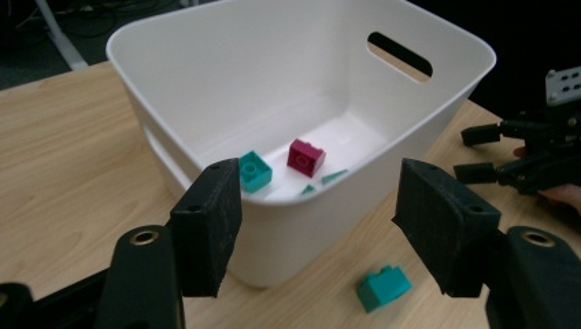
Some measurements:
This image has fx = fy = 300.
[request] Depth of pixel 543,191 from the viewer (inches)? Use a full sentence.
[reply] Seen from the camera, pixel 543,191 lies at a depth of 11.9 in.
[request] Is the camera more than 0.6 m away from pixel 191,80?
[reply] nope
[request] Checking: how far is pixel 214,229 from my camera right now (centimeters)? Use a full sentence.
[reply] The camera sees pixel 214,229 at a depth of 7.5 cm.
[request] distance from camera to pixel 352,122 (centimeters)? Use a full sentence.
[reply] The estimated depth of pixel 352,122 from the camera is 38.3 cm.
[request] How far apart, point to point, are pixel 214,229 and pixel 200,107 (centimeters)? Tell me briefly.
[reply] Straight-line distance, pixel 214,229 to pixel 200,107: 23.4 cm.
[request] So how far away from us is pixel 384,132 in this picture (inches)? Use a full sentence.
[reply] Pixel 384,132 is at a depth of 14.4 in.
